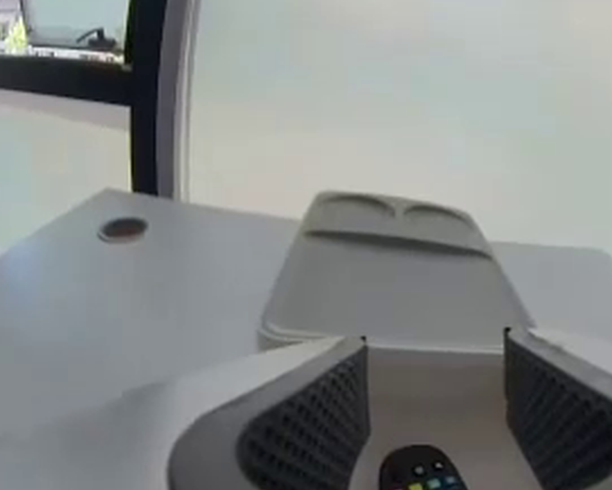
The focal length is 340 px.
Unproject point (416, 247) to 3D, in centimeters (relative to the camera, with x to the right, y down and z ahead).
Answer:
(10.3, 0.4, 31.4)

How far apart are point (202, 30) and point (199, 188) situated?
15.70 inches

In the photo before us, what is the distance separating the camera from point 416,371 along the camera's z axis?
20.4cm

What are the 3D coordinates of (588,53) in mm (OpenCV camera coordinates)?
(700, -486, 574)

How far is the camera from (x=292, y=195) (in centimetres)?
90.7

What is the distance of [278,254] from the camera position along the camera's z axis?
45.2 centimetres

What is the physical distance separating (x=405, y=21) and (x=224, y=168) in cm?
58.0

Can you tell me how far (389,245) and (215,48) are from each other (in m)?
0.71

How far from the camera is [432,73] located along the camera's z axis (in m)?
0.69

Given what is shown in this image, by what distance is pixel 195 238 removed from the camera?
471mm

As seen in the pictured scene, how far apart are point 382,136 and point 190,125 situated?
1.601 feet

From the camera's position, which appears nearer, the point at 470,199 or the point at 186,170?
the point at 470,199

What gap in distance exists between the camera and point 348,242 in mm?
317

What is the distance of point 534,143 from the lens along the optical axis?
722mm

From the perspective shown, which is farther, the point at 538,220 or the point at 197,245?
the point at 538,220

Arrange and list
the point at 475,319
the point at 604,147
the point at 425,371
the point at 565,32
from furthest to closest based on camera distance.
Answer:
the point at 604,147 > the point at 565,32 > the point at 475,319 > the point at 425,371

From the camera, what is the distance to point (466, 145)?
29.99 inches

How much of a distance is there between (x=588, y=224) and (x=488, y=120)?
19.46 inches

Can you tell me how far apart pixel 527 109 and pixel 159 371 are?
2.918ft

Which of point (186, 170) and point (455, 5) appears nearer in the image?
point (455, 5)

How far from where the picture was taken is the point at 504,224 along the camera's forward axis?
0.85m

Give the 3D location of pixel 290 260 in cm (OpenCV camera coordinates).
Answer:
(-1.3, 1.3, 28.9)

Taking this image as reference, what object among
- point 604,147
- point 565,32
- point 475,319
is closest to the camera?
point 475,319
